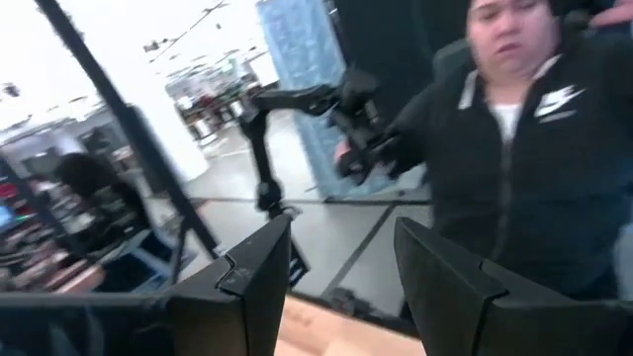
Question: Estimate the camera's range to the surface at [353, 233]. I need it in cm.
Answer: 264.2 centimetres.

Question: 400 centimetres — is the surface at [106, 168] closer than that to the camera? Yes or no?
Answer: Yes.

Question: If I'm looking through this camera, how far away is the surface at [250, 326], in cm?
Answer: 6.3 centimetres.

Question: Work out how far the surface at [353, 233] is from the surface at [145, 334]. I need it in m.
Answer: 2.657 metres.

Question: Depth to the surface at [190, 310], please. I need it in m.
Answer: 0.039 metres.

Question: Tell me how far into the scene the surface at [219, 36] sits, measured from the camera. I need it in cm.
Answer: 486.2 centimetres.

